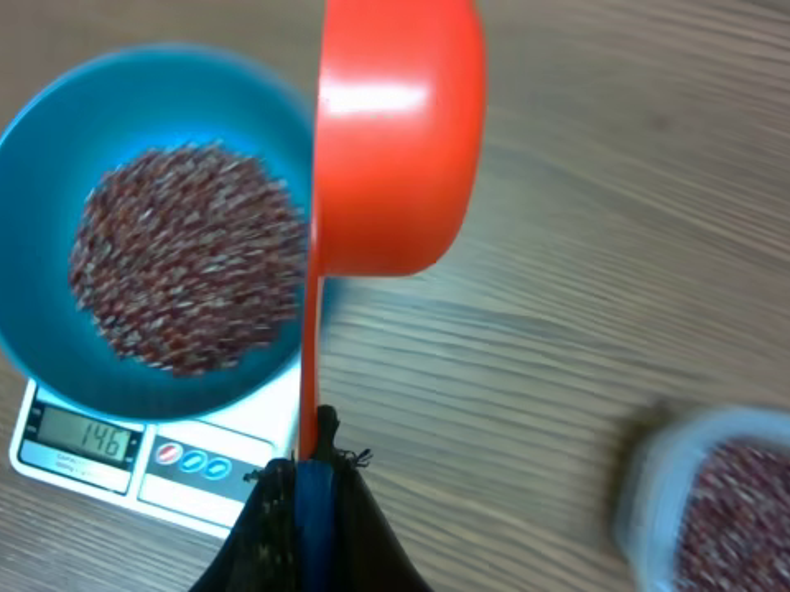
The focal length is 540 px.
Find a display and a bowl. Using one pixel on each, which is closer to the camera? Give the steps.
Display: pixel (73, 433), depth ~ 30.3 cm
Bowl: pixel (157, 96), depth ~ 26.2 cm
Comparison: 26.2 < 30.3
Closer to the camera: bowl
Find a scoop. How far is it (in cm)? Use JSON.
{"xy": [402, 60], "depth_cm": 9.7}
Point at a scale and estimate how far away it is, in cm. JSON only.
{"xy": [163, 469], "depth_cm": 30.2}
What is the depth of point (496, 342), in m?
0.329
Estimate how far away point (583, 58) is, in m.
0.349
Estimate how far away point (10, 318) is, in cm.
23.5
